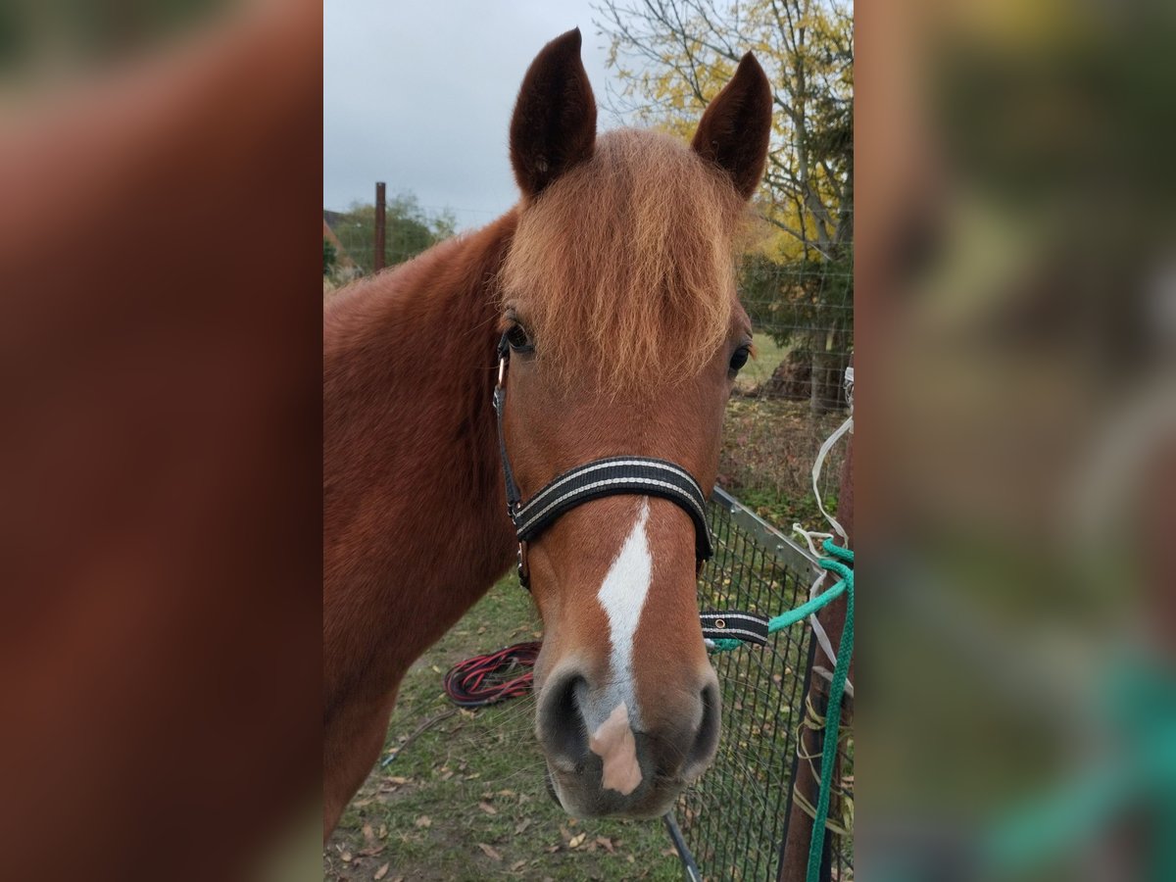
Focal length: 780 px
### Camera-to-black halter near (613,484) range in centimetres?
65.6 cm

### Farther one, the horse near (563,406) or the red rope on ground near (492,676)?
the red rope on ground

